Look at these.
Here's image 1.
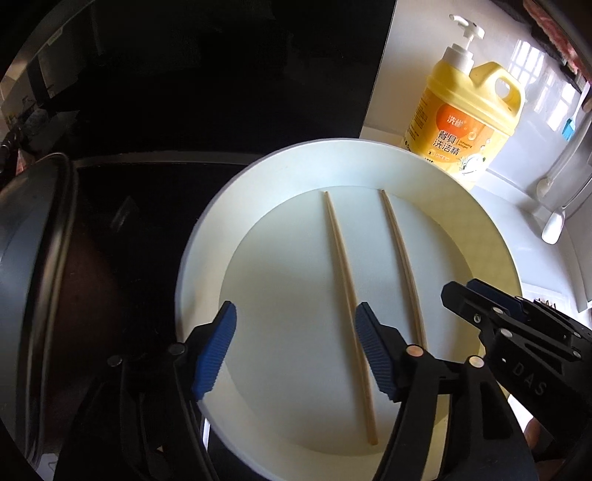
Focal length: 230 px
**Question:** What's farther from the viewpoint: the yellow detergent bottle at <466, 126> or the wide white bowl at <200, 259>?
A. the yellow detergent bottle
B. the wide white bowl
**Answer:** A.

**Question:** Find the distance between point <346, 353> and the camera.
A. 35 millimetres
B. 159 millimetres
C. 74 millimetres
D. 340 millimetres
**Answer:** B.

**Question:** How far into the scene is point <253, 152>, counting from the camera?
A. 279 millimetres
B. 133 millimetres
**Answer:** A.

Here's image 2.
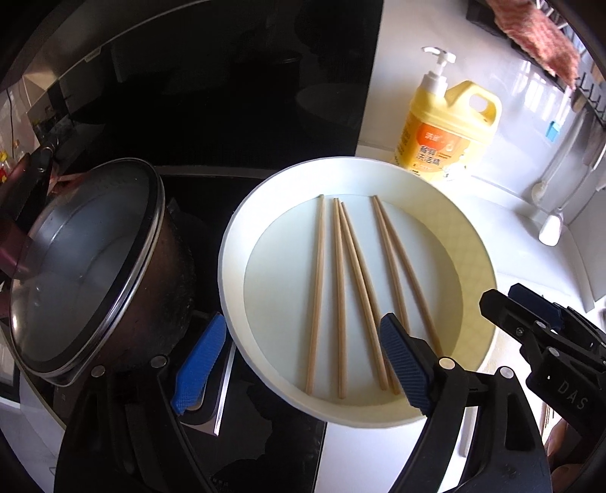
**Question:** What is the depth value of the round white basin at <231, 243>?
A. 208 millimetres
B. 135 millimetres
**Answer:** A.

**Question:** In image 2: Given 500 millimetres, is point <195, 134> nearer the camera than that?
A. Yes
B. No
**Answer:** A.

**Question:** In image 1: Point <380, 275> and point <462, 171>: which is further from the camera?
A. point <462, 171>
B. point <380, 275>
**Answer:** A.

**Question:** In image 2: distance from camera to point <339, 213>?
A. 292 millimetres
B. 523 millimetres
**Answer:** A.

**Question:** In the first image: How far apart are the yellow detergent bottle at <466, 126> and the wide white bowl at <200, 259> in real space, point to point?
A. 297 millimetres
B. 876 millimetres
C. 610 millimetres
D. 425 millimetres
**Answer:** A.

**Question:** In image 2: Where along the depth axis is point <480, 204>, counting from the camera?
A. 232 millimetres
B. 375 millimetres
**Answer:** B.

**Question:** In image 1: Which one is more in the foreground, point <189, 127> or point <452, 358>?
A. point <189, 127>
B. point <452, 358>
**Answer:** B.

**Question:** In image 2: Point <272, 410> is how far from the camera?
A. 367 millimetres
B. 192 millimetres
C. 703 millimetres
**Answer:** B.

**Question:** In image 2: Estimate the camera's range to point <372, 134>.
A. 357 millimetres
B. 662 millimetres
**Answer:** A.

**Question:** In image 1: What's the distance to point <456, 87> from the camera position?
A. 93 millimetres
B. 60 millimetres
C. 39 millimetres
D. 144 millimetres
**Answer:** D.

